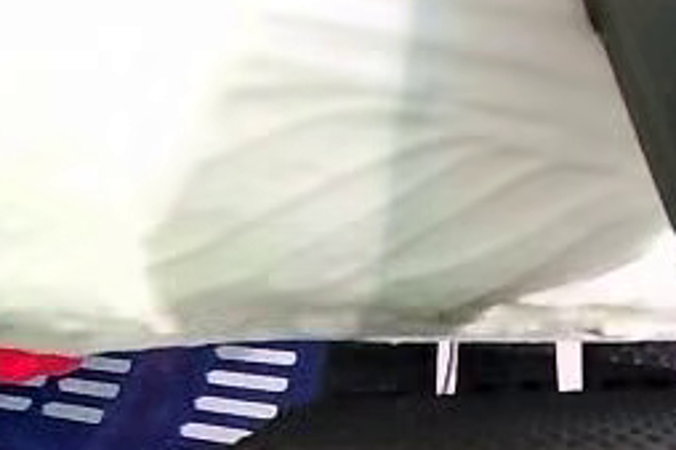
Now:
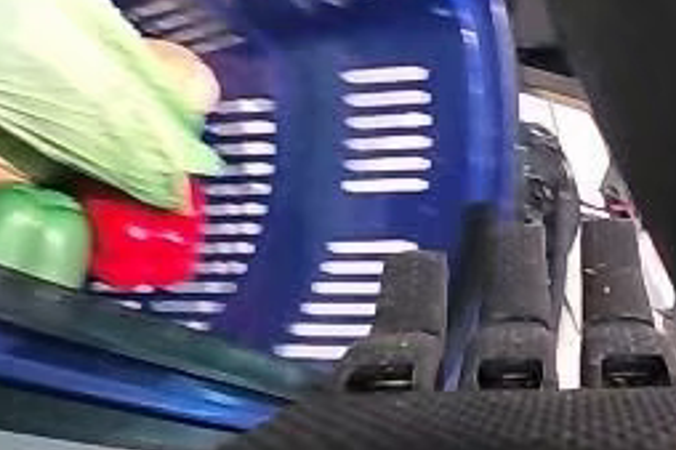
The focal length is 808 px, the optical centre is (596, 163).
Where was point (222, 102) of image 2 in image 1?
hidden
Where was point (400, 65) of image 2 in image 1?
hidden
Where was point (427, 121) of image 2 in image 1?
hidden
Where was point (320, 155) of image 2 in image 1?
hidden
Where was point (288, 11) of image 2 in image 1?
hidden
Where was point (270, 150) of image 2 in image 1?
hidden
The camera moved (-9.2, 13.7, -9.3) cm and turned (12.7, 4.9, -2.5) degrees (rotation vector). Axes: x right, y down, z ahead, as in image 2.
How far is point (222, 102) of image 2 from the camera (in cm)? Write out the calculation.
In image 1: hidden, so can't triangulate
Depth by eye ~ 55.8 cm
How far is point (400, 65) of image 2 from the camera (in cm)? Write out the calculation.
In image 1: hidden, so can't triangulate
Depth by eye ~ 53.9 cm
